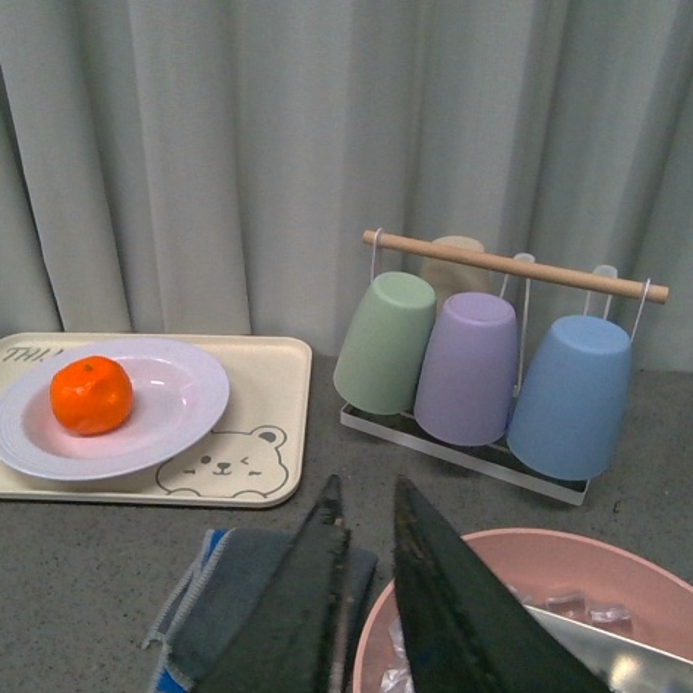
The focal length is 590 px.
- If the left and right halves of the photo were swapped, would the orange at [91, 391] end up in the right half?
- Yes.
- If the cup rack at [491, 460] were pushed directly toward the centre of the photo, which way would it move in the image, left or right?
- Left.
